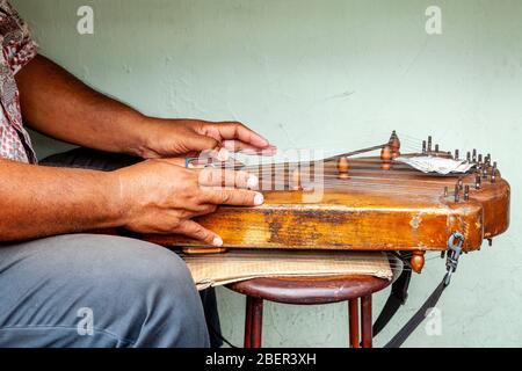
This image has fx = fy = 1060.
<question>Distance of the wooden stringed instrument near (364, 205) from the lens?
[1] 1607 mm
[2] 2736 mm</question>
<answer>[1] 1607 mm</answer>
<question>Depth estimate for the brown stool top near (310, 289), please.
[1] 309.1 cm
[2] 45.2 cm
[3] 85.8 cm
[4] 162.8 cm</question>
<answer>[4] 162.8 cm</answer>
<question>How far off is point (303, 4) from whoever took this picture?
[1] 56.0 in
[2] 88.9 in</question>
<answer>[2] 88.9 in</answer>
